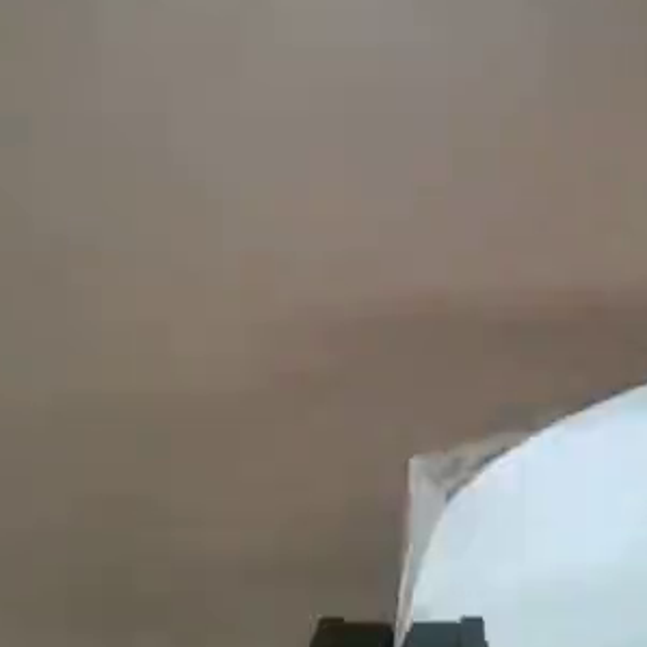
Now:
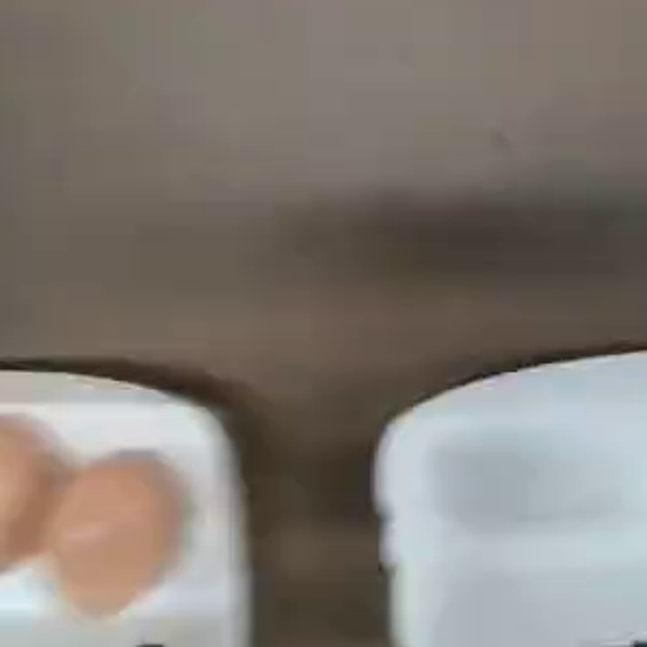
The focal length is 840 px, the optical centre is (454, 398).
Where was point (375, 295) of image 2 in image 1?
out of view
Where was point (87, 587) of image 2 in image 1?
out of view
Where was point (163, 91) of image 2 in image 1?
out of view
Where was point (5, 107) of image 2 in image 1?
out of view
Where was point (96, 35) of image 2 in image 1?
out of view
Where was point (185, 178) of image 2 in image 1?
out of view
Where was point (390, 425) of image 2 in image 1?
out of view
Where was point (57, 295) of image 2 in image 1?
out of view
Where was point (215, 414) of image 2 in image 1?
out of view
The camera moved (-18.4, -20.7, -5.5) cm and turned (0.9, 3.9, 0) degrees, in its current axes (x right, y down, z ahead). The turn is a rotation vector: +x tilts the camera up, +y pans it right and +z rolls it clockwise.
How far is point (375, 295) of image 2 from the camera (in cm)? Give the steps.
Same point in image 1: out of view, so can't triangulate
Depth by eye ≈ 29.3 cm
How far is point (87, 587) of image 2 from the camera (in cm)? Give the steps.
Same point in image 1: out of view, so can't triangulate
Depth by eye ≈ 28.0 cm
